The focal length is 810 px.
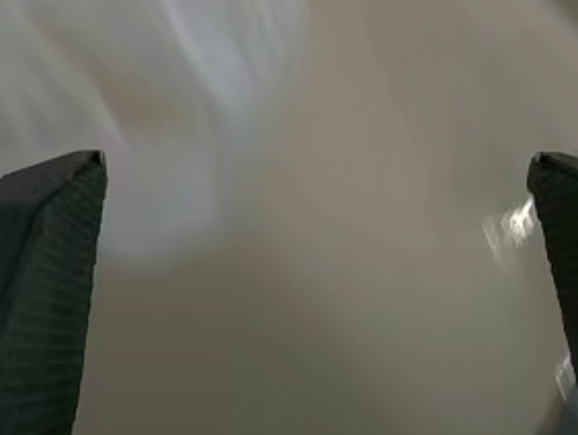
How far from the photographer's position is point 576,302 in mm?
96

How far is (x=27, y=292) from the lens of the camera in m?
0.069

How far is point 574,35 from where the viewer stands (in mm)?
331

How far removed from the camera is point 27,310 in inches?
2.72

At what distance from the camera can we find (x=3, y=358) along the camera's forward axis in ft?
0.208
